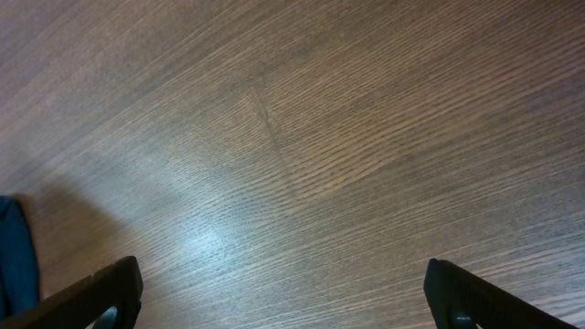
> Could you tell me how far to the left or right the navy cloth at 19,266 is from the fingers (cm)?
left by 28.2
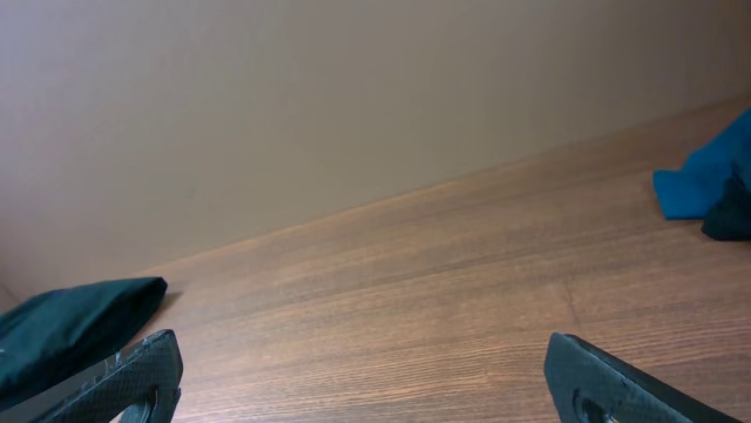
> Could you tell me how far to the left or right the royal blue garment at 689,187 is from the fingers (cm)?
right by 31.3
